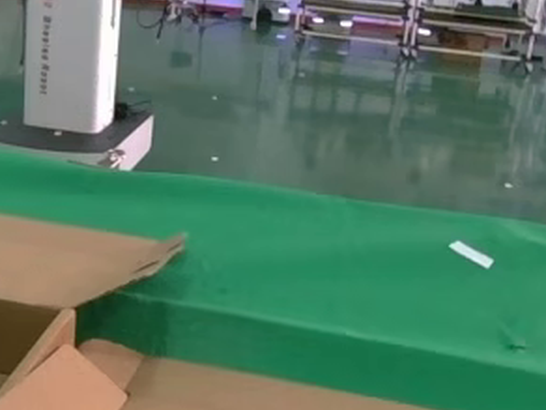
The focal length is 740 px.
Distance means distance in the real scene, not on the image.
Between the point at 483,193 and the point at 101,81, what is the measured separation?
5.741 ft

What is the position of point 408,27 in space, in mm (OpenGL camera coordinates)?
(1107, 1466, -6053)

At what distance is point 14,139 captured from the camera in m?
2.411

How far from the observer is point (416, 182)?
336.1 cm

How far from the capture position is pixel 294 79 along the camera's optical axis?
483.8cm

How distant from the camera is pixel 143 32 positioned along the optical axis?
560.5 centimetres

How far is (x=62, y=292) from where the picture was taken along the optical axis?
45.7 cm

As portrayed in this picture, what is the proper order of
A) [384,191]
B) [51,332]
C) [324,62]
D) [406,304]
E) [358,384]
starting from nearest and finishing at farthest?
[51,332]
[358,384]
[406,304]
[384,191]
[324,62]

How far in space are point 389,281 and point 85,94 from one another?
82.40 inches

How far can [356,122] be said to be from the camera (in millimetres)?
4091

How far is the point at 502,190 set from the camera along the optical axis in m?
3.393

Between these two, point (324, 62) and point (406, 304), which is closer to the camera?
point (406, 304)

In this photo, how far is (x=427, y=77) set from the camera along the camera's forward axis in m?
5.340

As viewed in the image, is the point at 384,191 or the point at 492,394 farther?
the point at 384,191

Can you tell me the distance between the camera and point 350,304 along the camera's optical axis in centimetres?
57.3

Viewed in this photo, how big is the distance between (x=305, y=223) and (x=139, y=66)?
4181 mm

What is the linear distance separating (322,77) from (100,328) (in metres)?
4.624

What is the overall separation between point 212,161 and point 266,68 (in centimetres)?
193.9

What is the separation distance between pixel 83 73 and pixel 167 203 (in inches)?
75.36

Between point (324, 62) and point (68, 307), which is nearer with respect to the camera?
point (68, 307)

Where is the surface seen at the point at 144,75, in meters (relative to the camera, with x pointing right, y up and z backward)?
(-0.803, 0.809, -4.499)

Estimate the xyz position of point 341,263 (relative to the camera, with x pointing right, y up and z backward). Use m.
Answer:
(0.056, -0.048, -0.637)

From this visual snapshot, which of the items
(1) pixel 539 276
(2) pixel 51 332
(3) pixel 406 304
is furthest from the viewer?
(1) pixel 539 276
